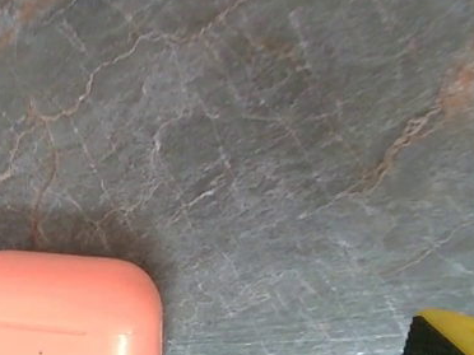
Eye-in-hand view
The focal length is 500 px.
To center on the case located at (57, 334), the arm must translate left.
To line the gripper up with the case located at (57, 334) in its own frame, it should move 34mm to the left and 29mm down.
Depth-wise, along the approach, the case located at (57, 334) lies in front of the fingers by 27mm.
